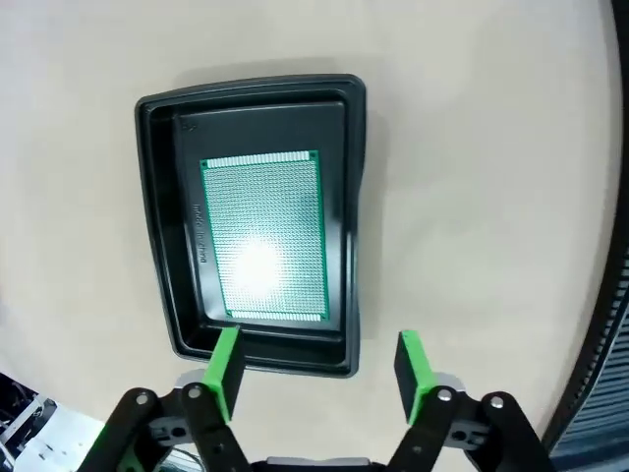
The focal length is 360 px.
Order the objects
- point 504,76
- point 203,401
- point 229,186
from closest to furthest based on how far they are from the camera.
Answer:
point 203,401
point 504,76
point 229,186

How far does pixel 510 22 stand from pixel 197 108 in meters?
0.204

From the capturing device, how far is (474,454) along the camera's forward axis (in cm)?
8.9

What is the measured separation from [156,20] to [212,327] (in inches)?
9.30

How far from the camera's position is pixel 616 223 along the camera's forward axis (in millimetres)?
180

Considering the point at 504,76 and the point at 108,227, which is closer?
the point at 504,76

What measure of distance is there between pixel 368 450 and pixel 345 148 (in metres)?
0.274

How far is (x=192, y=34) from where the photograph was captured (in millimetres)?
195

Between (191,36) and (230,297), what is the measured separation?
189mm

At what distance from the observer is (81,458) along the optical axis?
20.43 inches

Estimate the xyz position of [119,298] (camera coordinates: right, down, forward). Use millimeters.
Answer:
(-177, 49, 285)

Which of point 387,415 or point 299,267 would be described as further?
point 387,415

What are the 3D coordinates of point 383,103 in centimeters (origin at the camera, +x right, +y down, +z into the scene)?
(4.1, -8.3, 19.2)

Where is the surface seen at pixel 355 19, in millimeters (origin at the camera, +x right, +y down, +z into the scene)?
(24, -132, 176)

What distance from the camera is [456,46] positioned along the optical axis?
171 millimetres

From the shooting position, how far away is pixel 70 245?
27.6 cm

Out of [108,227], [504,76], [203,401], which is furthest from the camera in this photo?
[108,227]

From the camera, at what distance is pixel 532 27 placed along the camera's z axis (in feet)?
0.507

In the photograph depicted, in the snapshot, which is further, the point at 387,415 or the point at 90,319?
the point at 90,319

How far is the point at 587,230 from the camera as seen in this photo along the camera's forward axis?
19.1 cm

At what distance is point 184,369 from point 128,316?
0.235ft

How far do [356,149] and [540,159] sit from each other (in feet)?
0.392

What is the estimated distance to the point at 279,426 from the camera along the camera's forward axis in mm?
304
